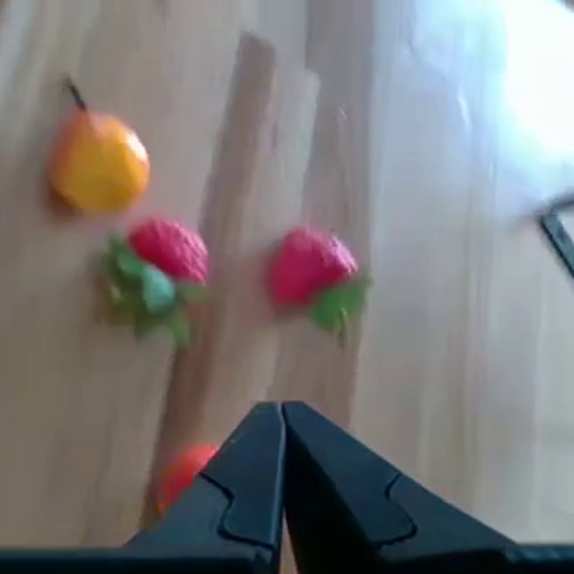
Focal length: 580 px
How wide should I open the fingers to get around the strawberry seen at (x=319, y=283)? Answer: Maybe 39 mm.
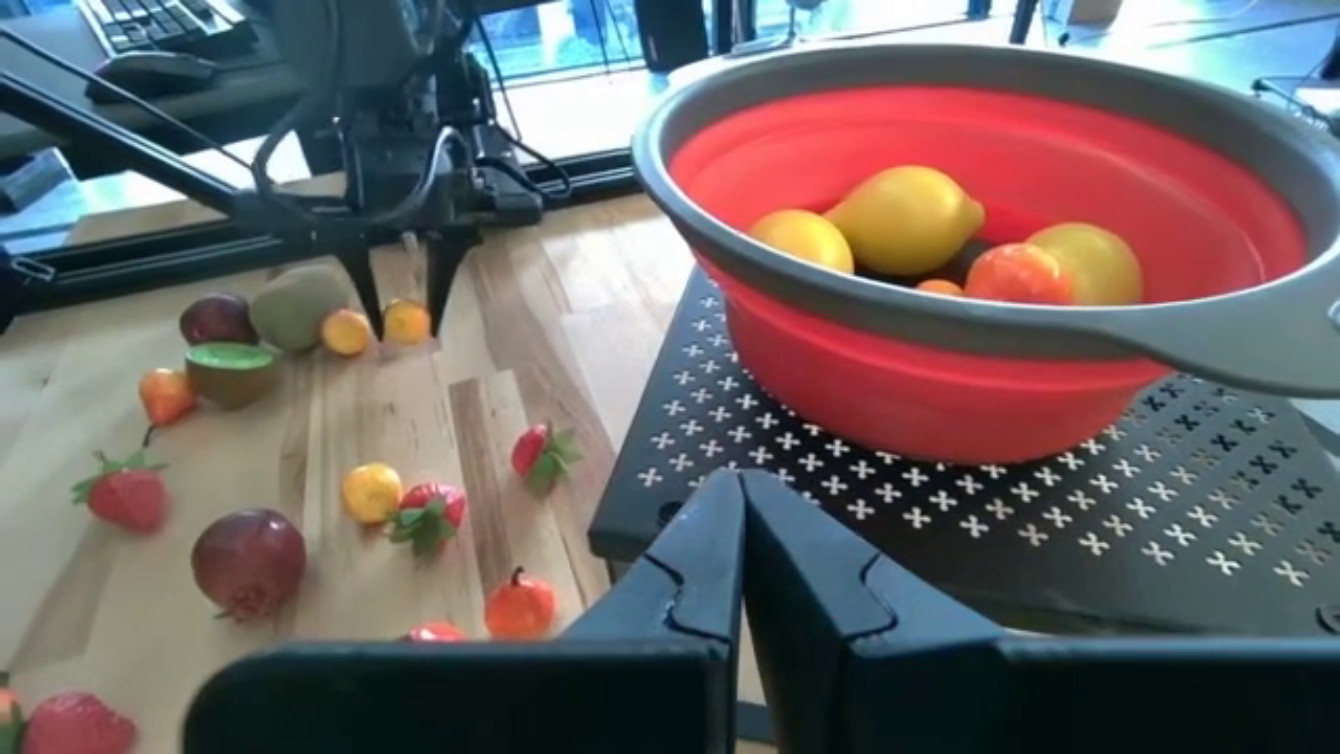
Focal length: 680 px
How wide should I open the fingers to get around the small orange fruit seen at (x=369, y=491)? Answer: Maybe 30 mm.
